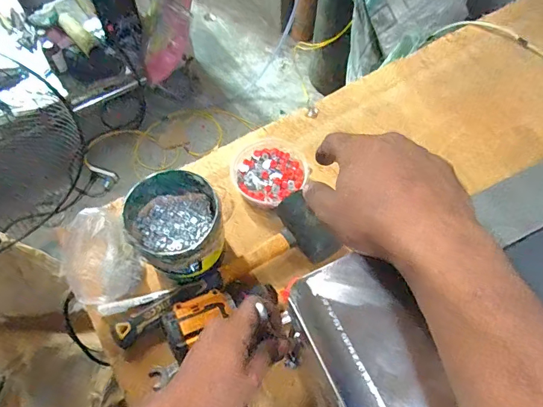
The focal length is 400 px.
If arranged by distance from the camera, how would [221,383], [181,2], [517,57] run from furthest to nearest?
1. [181,2]
2. [517,57]
3. [221,383]

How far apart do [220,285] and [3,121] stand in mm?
1280

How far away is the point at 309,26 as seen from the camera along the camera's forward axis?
5.205ft

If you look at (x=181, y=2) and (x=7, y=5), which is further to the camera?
(x=7, y=5)

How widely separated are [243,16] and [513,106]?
5.275ft

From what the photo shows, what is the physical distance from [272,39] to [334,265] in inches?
71.52

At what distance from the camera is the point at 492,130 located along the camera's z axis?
682mm

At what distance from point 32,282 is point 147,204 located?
1.855 feet

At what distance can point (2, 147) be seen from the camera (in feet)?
4.699

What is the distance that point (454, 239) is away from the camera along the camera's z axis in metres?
0.212

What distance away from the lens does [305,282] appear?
10.20 inches

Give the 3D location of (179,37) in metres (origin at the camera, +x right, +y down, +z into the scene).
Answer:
(-0.323, -0.582, 1.416)

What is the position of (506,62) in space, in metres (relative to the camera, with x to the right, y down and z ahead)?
(0.435, -0.260, 0.747)

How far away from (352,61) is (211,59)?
804 mm

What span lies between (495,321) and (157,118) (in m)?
1.620

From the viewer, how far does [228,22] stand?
6.596 ft

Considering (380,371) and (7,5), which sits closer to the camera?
(380,371)

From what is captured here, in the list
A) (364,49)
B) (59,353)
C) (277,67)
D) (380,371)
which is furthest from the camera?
(277,67)

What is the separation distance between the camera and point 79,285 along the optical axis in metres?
0.505

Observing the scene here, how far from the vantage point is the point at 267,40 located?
1.898 metres

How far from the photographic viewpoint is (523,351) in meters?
0.180

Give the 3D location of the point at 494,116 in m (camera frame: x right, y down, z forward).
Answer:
(0.384, -0.150, 0.696)

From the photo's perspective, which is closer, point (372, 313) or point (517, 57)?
point (372, 313)
